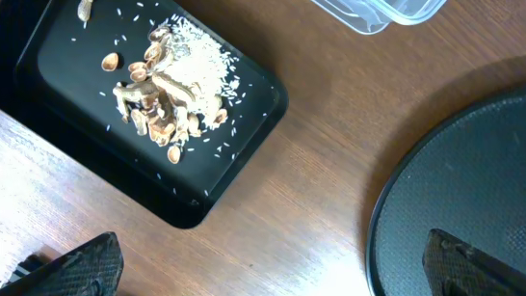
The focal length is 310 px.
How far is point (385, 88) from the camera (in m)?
0.329
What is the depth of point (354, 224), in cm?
36.3
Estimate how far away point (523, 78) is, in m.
0.322
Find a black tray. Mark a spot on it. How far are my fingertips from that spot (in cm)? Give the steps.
Where the fingertips would meet: at (272, 247), depth ≈ 9.5 cm
Black tray: at (38, 75), depth ≈ 33.6 cm
Ahead = object depth − fingertip depth = 33.6 − 9.5 = 24.1 cm
Right of the fingertips ≈ -25.7 cm
Down from the fingertips ≈ -10.0 cm
Straight-line distance = √(ahead² + right² + down²) = √(24.1² + (-25.7)² + (-10.0)²) = 36.6 cm
